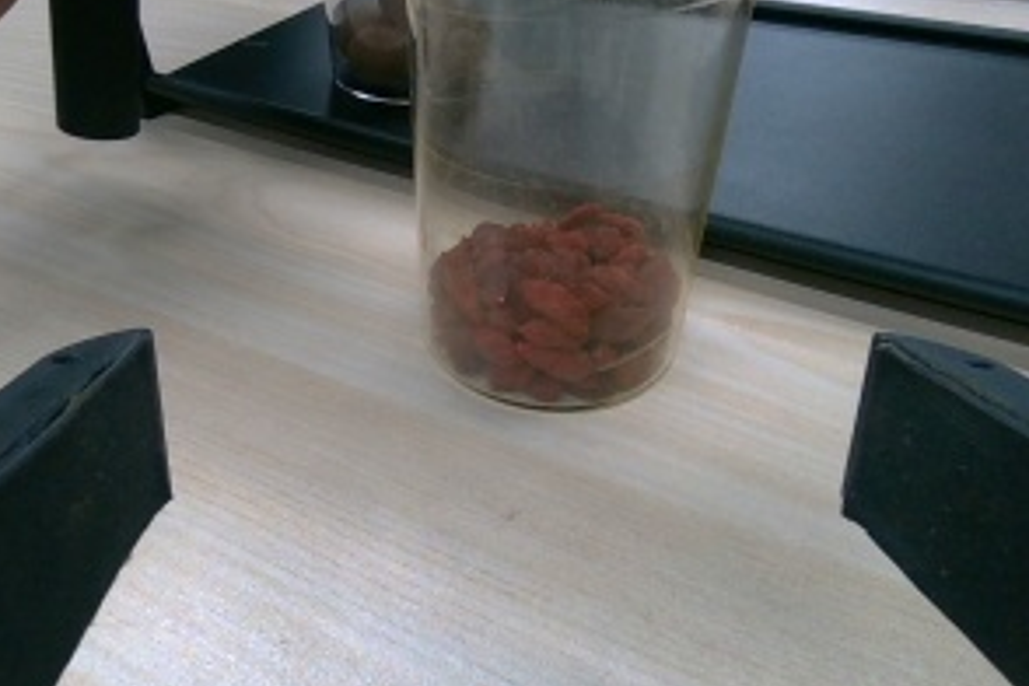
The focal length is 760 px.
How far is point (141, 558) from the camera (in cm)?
14.7
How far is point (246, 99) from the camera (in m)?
0.281
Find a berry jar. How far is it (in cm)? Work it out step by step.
Location: (561, 152)
Edges: (414, 148), (719, 148)
Apparent size = 719 - 414 = 305 px
Physical size: about 6.1 cm
Distance from the camera = focal length * physical size / apparent size = 760 * 6.1 / 305 = 15.2 cm
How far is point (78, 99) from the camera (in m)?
0.220
